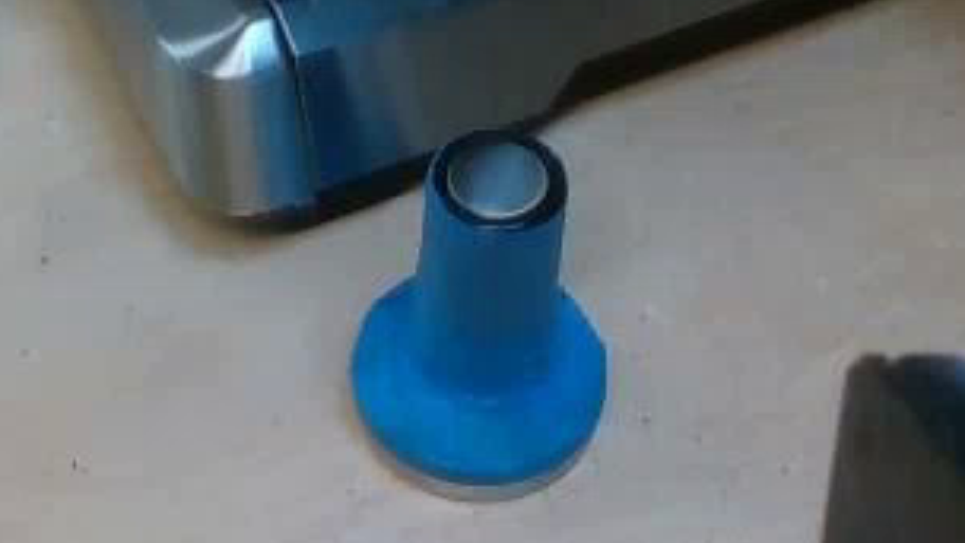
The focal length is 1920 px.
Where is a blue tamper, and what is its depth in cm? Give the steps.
Pixel: (480, 360)
Edge pixels: (369, 315), (582, 315)
Span in the image = 582 − 369 = 213 px
True span ≈ 4.2 cm
Depth = focal length × true span ÷ span in the image = 1920 × 4.2 ÷ 213 = 37.9 cm
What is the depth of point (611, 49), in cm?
41.8
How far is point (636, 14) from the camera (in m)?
0.416
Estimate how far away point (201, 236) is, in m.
0.419
